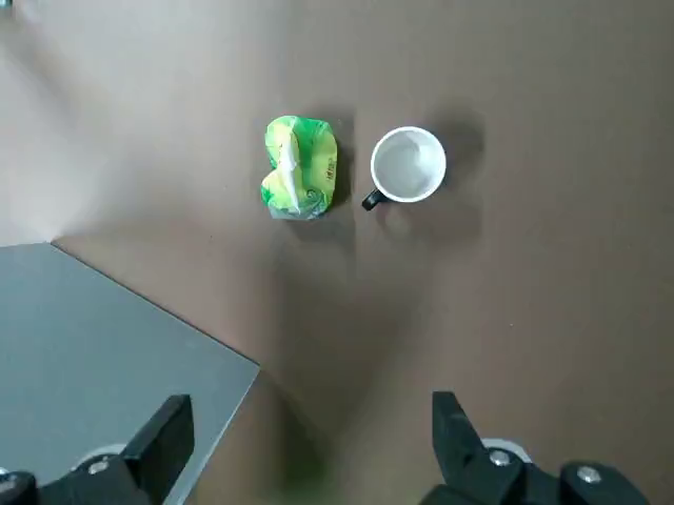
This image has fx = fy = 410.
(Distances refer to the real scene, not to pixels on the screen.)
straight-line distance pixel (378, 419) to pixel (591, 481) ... 60.1 centimetres
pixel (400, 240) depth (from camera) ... 61.5 centimetres
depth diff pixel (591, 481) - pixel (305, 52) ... -50.4 centimetres
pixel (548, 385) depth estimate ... 62.5 centimetres
